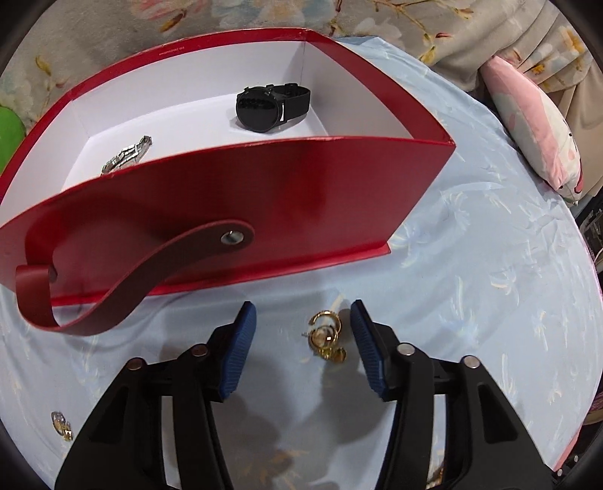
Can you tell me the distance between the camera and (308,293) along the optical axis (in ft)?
0.44

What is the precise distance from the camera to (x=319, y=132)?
0.21 metres

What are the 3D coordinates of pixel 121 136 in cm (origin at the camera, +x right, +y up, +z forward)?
(-21.9, 13.2, 19.5)

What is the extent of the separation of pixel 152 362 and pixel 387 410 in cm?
13.8

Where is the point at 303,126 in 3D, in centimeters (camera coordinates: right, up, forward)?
(0.2, 11.8, 21.1)

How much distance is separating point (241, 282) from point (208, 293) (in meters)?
0.02

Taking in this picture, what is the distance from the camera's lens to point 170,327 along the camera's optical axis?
0.372 feet

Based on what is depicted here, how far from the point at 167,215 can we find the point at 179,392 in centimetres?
6.1

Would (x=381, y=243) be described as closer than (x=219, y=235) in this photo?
No

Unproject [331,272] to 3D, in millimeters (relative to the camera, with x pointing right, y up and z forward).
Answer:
(19, -17, 142)

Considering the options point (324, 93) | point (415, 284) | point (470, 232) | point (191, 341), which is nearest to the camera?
point (191, 341)

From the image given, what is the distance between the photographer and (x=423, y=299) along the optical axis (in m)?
0.14

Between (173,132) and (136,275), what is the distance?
0.20m

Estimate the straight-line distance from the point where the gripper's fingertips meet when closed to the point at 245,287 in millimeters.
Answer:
34

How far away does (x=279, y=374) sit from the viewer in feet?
0.36

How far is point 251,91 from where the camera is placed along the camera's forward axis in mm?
171

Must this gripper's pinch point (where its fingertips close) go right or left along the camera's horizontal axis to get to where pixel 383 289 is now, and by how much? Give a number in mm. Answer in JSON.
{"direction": "right", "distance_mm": 52}

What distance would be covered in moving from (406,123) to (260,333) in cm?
14.0

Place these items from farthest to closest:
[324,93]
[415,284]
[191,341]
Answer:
[324,93]
[415,284]
[191,341]

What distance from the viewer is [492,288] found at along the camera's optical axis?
0.475 feet

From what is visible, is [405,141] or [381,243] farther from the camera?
[381,243]

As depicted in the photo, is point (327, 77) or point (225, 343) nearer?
point (225, 343)

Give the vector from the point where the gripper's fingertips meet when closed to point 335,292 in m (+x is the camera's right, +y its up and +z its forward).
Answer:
(0.021, 0.006, 0.005)

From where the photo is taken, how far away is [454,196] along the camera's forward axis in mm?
192

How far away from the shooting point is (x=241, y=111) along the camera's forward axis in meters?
0.19

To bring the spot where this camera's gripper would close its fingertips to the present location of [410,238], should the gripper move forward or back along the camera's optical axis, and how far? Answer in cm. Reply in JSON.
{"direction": "forward", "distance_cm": 3.0}

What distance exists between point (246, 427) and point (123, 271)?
105 millimetres
